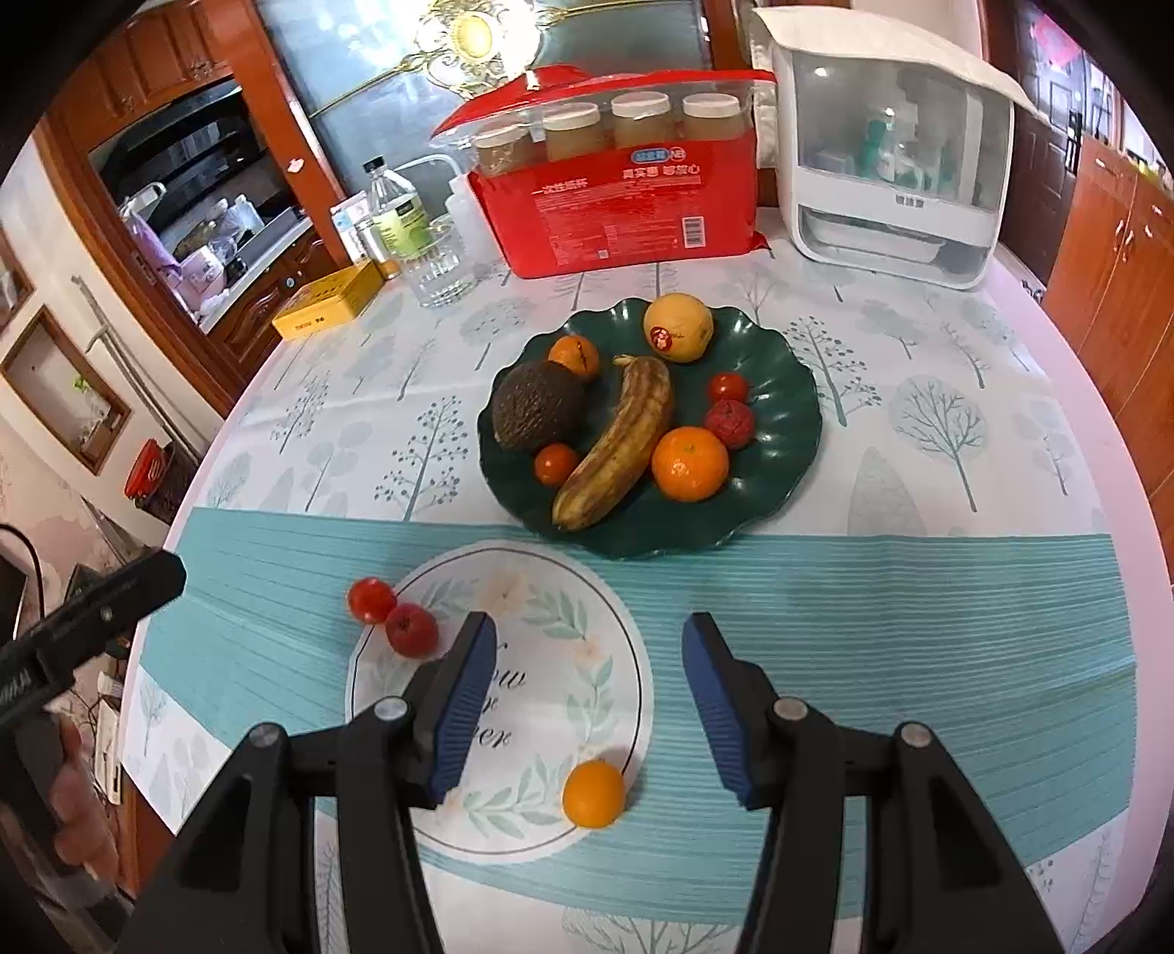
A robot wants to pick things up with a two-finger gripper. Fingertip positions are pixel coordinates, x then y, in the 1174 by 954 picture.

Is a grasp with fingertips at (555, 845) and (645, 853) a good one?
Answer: No

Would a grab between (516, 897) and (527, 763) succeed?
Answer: No

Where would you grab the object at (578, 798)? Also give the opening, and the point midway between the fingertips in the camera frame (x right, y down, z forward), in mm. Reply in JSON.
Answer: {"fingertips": [[574, 747], [624, 838]], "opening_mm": 57, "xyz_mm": [5, 147, 195]}

